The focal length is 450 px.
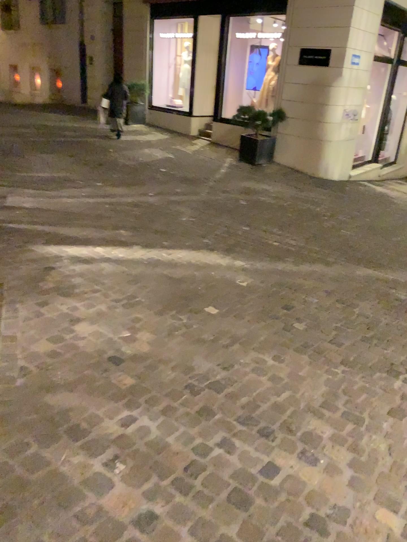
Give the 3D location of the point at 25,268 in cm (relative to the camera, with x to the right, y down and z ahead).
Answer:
(-134, 3, 340)

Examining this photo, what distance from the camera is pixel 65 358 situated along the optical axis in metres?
2.36

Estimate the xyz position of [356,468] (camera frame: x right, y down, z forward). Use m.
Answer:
(0.64, 0.85, 1.88)

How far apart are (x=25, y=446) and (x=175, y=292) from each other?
1.78 m

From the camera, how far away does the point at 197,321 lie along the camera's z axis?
117 inches

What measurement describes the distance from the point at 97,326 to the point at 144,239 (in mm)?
1814

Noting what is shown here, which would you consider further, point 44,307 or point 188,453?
point 44,307

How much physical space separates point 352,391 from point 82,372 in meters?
1.42

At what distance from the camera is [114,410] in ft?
6.60

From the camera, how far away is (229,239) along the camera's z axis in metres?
4.84

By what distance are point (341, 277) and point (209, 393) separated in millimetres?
2419

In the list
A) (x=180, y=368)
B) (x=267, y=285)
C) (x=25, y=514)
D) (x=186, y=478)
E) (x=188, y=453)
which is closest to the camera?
(x=25, y=514)

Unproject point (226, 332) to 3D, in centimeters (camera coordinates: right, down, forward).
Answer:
(15, 43, 289)

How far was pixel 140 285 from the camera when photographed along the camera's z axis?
3.39 m

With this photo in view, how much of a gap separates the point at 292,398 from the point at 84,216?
10.8 ft

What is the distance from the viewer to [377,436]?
2.10 meters

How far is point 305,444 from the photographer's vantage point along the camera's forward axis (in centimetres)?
197

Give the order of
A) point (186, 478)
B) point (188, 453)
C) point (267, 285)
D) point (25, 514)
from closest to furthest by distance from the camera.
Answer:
point (25, 514) < point (186, 478) < point (188, 453) < point (267, 285)

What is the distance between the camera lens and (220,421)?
80.5 inches

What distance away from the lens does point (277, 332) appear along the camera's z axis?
3.00m

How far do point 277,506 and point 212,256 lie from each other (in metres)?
2.79

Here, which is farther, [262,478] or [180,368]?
[180,368]

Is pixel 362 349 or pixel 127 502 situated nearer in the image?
pixel 127 502
